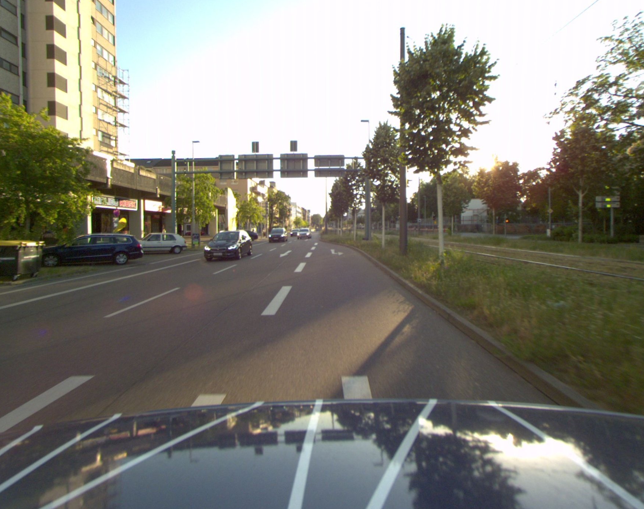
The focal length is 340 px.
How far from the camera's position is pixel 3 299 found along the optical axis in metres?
9.28

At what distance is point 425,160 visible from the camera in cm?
898

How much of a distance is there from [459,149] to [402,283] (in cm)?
383

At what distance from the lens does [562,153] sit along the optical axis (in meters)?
18.8

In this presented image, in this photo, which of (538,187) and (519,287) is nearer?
(519,287)

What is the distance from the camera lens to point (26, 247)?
36.7 feet

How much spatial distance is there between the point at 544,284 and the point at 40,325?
392 inches

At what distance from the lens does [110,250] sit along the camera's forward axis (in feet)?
52.8

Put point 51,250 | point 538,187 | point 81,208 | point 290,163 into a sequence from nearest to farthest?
point 81,208
point 51,250
point 290,163
point 538,187

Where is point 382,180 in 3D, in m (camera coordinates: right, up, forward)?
(3.29, 4.06, 18.14)

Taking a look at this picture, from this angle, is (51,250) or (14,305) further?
(51,250)

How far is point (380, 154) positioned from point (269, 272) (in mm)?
9051

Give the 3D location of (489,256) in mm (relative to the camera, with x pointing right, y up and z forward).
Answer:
(7728, -63, 15605)

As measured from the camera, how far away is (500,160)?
93.6ft

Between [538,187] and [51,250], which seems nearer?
[51,250]

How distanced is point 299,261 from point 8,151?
11493 millimetres

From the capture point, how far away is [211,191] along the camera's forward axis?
29.8 metres

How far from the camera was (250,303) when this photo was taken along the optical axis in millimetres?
7700

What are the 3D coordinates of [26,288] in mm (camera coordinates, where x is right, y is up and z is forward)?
(-9527, -1061, 10886)

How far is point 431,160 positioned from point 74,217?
14011mm

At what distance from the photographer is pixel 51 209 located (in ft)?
40.0

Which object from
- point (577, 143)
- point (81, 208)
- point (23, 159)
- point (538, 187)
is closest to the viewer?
point (23, 159)

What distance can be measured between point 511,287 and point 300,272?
7.22 m
